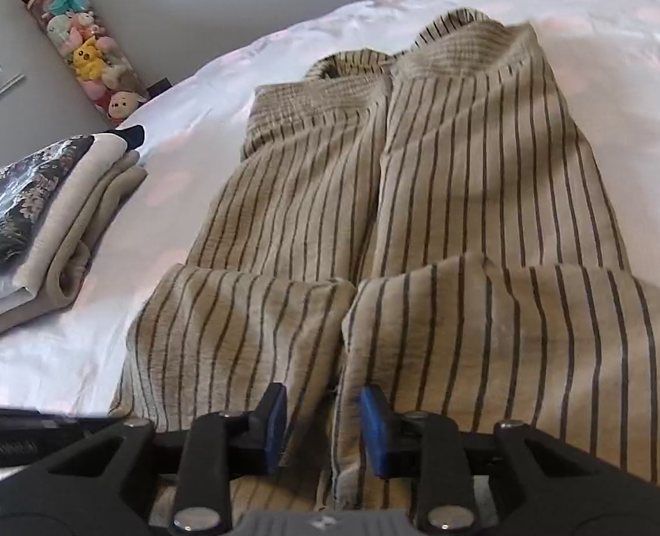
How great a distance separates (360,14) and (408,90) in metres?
0.59

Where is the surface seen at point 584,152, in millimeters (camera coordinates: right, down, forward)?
(166, -78, 240)

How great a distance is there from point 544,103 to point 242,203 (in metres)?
0.26

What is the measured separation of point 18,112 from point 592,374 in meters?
2.10

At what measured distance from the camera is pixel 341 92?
43.1cm

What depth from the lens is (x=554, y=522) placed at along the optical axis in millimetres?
49

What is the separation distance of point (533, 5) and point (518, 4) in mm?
29

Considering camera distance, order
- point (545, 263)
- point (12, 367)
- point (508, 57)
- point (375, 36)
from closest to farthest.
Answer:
point (545, 263), point (508, 57), point (12, 367), point (375, 36)

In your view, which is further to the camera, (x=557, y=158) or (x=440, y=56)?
(x=440, y=56)

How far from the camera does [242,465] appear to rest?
0.08m

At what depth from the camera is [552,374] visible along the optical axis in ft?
0.48

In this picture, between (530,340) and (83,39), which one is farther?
(83,39)

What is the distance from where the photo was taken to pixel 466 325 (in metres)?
0.17

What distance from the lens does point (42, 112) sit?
5.079 feet

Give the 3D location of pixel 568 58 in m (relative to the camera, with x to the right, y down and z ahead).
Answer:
(0.247, -0.221, 0.358)

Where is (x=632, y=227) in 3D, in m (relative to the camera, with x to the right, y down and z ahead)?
(0.176, -0.026, 0.205)

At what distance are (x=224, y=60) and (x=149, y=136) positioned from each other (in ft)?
1.23

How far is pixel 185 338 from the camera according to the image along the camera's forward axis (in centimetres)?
20.8

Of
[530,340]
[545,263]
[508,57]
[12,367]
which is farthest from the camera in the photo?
[12,367]

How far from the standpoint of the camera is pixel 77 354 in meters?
0.36

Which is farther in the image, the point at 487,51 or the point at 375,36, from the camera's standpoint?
the point at 375,36

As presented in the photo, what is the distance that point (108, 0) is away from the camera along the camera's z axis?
1.55 meters

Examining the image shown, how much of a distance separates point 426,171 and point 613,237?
12.7 centimetres
